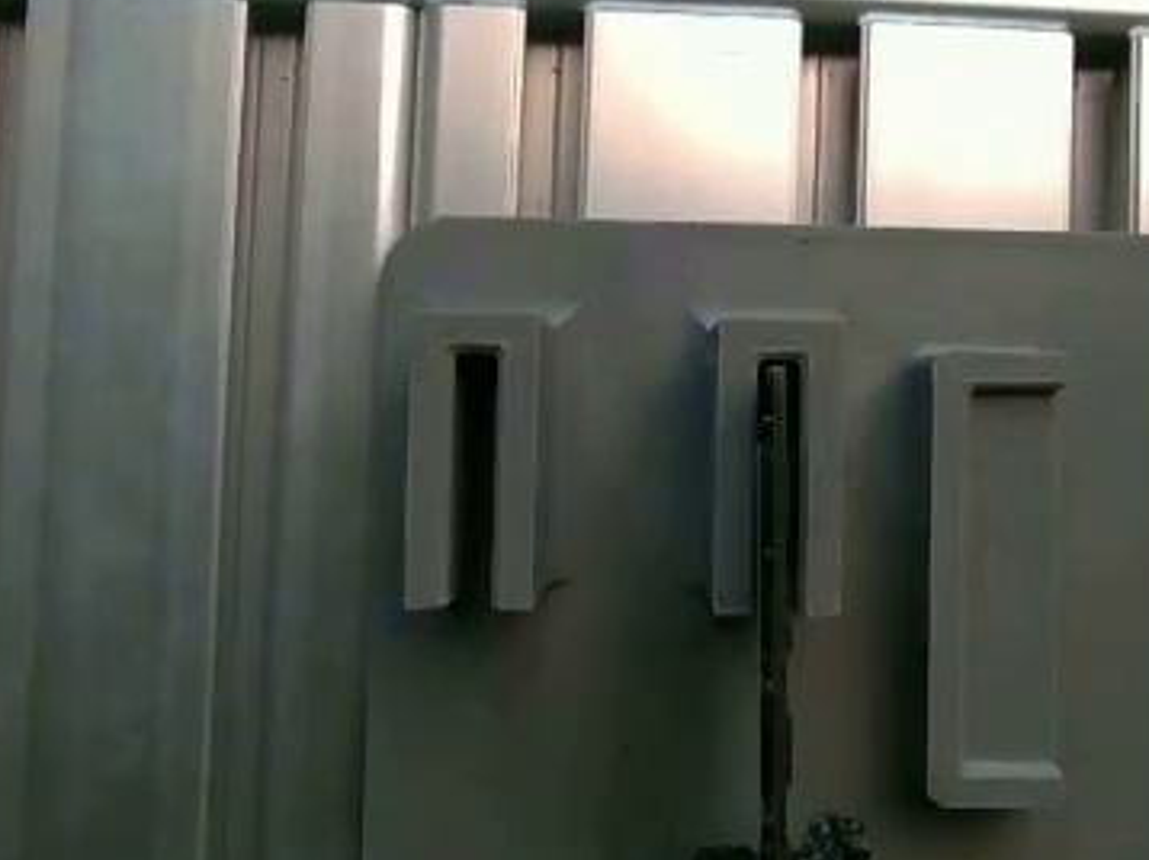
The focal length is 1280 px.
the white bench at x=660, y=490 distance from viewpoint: not visible
matching slotted rib (x, y): x=479, y=479
the wider rectangular pocket longest dimension: 2 inches
grey holder tray pixel: x=621, y=851
